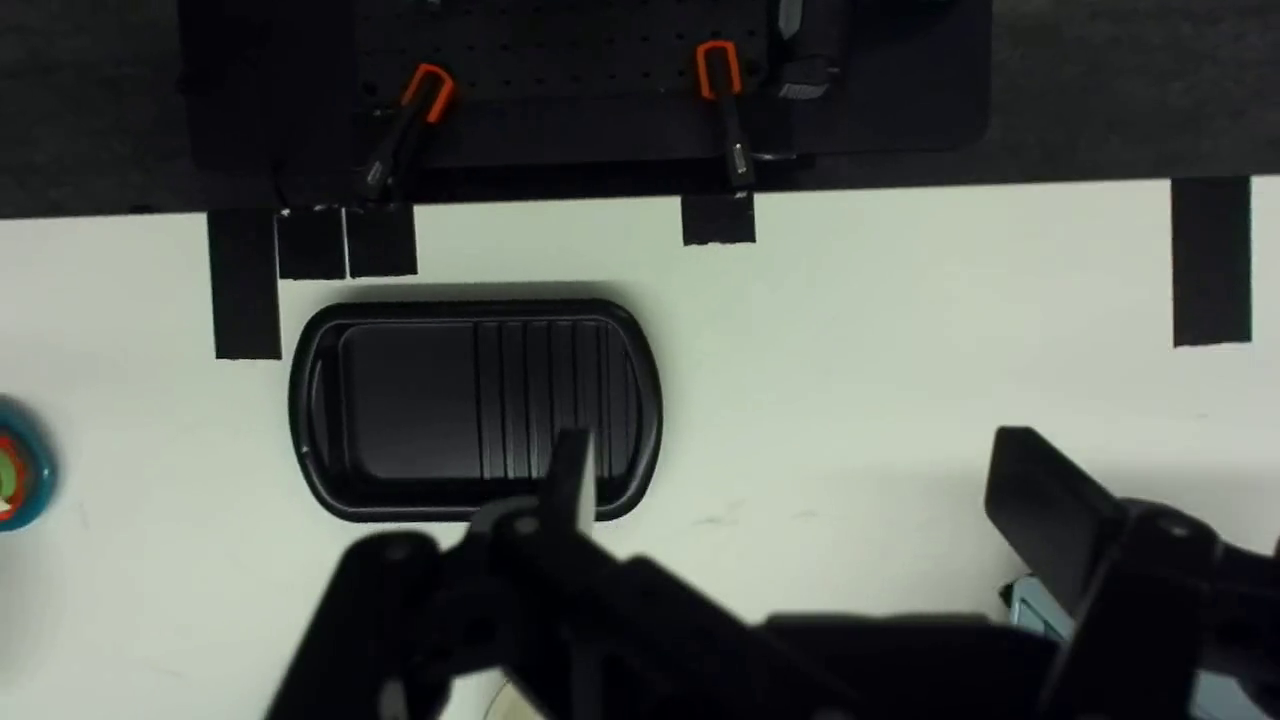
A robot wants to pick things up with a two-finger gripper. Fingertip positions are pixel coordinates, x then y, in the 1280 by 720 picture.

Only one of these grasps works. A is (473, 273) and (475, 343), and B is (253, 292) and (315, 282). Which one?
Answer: A

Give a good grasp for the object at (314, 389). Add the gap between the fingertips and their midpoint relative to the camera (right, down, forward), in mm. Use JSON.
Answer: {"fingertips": [[483, 472], [485, 520]], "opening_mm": 36, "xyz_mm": [-116, 97, 532]}

